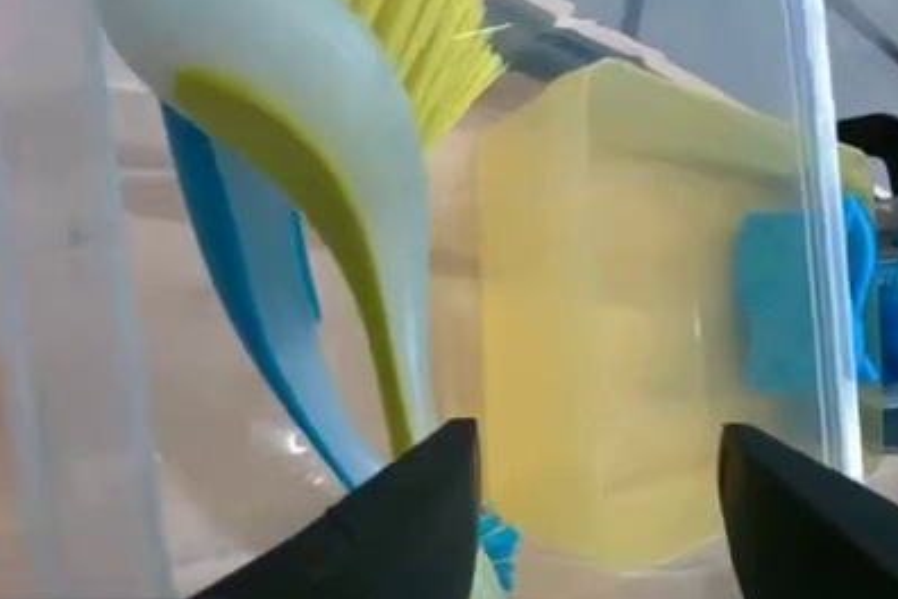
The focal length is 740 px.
**Question:** Were the brush at (x=307, y=123) dragged directly toward the gripper, would it drift left or right in this view? Return JSON.
**Answer:** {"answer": "right"}

**Question:** Which direction in the picture, left or right, would the brush at (x=307, y=123) travel if it were pushed directly toward the gripper? Return JSON.
**Answer:** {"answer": "right"}

**Question:** Suppose a robot must pull the sponge at (x=790, y=309), not push it, so it lines up with the image centre. Which side of the sponge at (x=790, y=309) should the gripper hold, right or left? Return JSON.
**Answer:** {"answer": "left"}

**Question:** Pulled directly away from the camera, would the brush at (x=307, y=123) lead the way ahead of the sponge at (x=790, y=309)? Return JSON.
**Answer:** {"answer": "no"}

**Question:** If this were one lens of a stereo pair, which would show the larger disparity between left and right images: the sponge at (x=790, y=309) or the brush at (x=307, y=123)? Return JSON.
**Answer:** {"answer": "the brush"}

**Question:** Viewing the camera frame correctly, on which side of the gripper is the sponge at (x=790, y=309), left or right? Return JSON.
**Answer:** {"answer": "right"}

